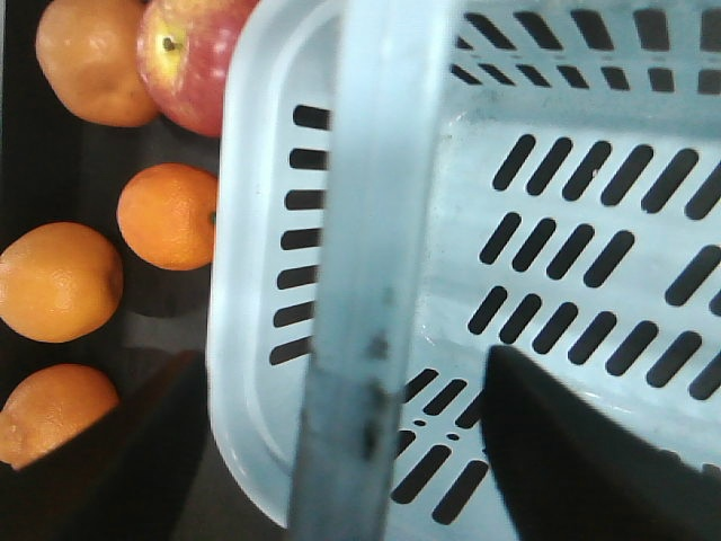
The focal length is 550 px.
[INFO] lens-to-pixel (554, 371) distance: 0.279 m
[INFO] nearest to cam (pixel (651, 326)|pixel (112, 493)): pixel (112, 493)
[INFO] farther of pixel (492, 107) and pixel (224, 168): pixel (492, 107)
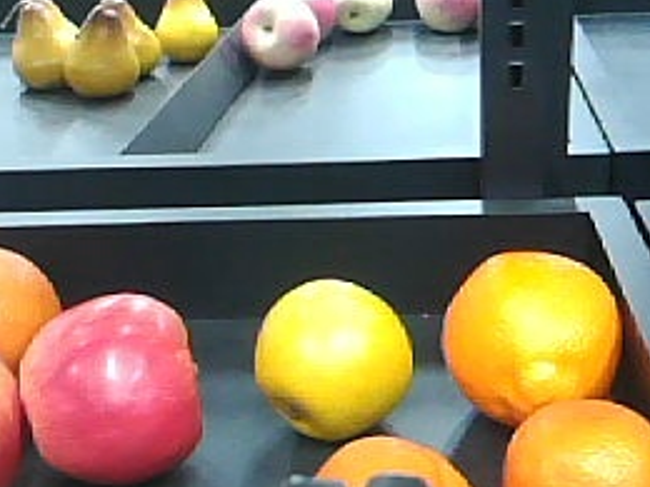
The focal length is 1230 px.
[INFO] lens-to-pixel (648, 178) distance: 0.836 m
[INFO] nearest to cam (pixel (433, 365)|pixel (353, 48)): pixel (433, 365)
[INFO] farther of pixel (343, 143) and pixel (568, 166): pixel (343, 143)
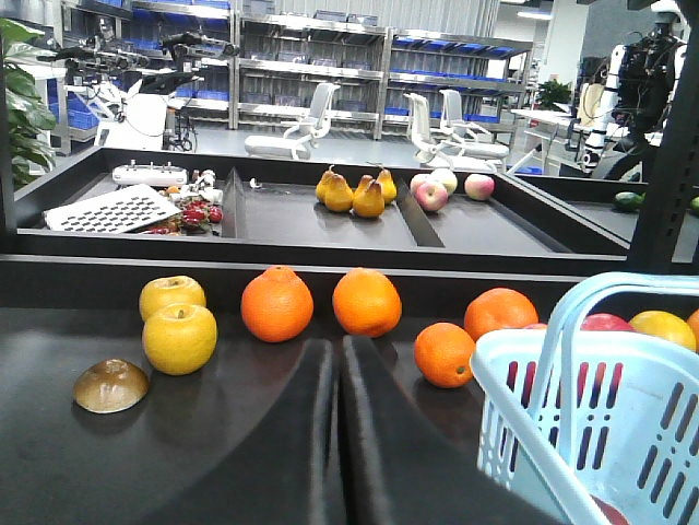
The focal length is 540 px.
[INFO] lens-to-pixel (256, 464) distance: 0.070 m
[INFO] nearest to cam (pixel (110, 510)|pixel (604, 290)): pixel (604, 290)
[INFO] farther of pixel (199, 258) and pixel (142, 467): pixel (199, 258)
